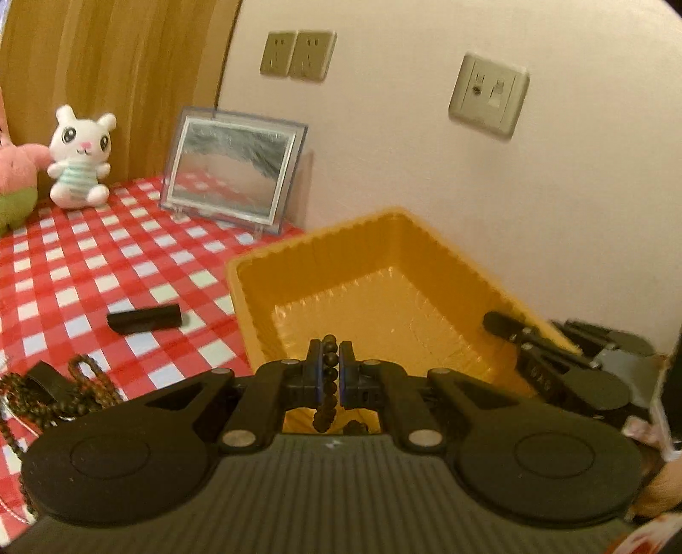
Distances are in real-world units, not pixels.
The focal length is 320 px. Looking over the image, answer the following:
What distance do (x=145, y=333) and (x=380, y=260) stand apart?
0.857 feet

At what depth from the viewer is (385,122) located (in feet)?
1.282

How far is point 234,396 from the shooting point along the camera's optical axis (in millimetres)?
86

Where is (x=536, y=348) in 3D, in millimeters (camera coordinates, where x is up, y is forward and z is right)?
(-49, 166, 127)

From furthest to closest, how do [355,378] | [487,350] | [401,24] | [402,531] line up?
[401,24]
[487,350]
[355,378]
[402,531]

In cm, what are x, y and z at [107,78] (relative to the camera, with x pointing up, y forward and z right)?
(34.5, 38.5, -40.8)

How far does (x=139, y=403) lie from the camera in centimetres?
6.5

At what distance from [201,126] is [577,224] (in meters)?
0.523

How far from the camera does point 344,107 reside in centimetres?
42.3

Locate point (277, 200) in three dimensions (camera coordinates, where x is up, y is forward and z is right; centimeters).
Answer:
(10.0, 45.2, -8.2)

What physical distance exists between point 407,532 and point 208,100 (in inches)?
29.19

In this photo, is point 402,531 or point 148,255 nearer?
point 402,531

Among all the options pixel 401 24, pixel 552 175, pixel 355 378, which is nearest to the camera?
pixel 355 378

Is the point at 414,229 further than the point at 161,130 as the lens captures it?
No

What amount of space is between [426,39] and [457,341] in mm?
362

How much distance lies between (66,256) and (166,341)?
216mm

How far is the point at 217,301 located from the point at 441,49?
39.9 centimetres

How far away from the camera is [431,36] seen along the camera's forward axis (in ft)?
1.015

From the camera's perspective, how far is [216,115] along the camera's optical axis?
1.396ft

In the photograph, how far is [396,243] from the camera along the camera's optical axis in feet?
1.166

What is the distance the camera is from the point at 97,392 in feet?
0.562

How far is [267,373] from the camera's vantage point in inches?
3.67

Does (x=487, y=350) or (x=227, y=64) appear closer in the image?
(x=487, y=350)
